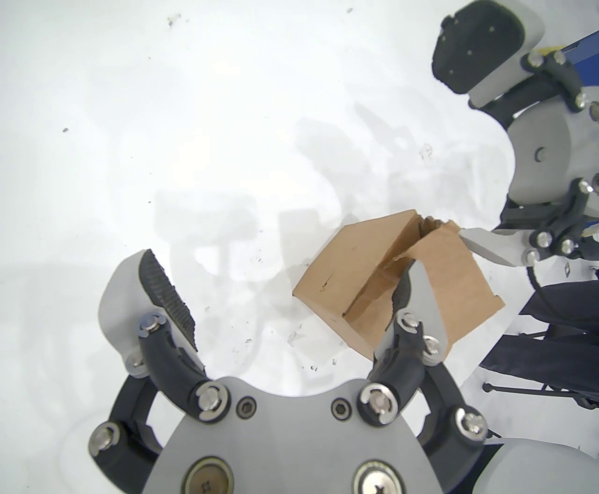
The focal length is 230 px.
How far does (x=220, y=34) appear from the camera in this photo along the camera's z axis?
167 mm

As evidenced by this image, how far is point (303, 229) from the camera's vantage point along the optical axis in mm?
195

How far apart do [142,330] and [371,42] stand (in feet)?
1.037

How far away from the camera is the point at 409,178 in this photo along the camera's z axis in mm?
239

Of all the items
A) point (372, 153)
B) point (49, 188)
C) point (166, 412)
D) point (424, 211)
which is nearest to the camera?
point (49, 188)

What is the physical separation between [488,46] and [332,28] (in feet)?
0.525

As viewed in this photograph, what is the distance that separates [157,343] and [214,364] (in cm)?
11.6

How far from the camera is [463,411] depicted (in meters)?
0.062

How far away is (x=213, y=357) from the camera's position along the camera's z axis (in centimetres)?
16.8

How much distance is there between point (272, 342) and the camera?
184 millimetres

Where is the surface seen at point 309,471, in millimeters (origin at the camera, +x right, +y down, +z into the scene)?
(4, 48, 47)

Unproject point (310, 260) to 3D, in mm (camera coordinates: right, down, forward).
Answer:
(17, 7, 197)

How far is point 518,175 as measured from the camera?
0.426 ft

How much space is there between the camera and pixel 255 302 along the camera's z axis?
0.179m

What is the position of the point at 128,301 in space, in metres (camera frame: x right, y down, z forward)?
(-0.055, 0.017, 0.074)

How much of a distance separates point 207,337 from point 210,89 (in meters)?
0.188

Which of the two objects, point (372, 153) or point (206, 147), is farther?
point (372, 153)

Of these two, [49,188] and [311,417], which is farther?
[49,188]

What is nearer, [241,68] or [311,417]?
[311,417]

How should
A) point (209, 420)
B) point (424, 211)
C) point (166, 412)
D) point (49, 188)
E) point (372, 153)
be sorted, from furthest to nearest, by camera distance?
point (424, 211) → point (372, 153) → point (166, 412) → point (49, 188) → point (209, 420)

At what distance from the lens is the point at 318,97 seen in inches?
7.84

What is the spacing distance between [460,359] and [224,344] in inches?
11.35

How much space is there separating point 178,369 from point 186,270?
0.358 feet
